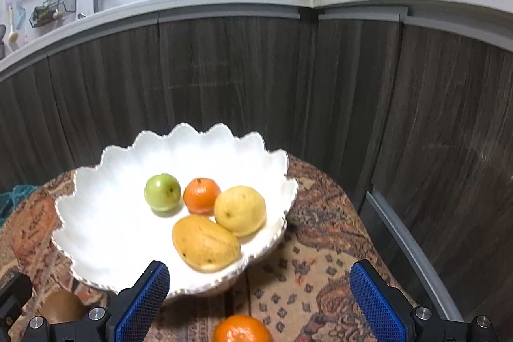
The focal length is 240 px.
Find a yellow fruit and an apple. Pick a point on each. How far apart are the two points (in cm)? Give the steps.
Yellow fruit: at (208, 247), depth ≈ 21.6 cm
Apple: at (162, 191), depth ≈ 27.5 cm
Difference in the image plane ≈ 8.6 cm
Depth difference = 27.5 - 21.6 = 5.9 cm
Total distance = √(difference in the image plane² + depth difference²) = √(8.6² + 5.9²) = 10.4 cm
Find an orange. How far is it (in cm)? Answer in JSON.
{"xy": [241, 341], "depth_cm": 15.2}
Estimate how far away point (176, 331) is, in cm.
18.4
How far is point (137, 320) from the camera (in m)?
0.073
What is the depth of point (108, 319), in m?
0.065
